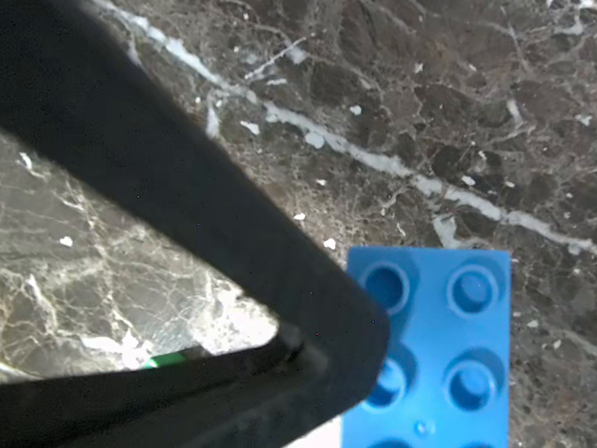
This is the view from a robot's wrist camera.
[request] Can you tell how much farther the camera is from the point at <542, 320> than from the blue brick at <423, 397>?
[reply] About 80mm.
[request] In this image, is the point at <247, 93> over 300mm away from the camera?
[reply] No.
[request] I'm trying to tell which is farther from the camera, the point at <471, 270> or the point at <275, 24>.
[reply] The point at <275, 24>.
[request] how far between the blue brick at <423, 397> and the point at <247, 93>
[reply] About 155mm.
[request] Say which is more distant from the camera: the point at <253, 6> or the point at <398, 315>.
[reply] The point at <253, 6>.
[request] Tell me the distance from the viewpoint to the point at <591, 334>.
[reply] About 153mm.
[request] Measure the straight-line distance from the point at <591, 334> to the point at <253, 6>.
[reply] About 191mm.
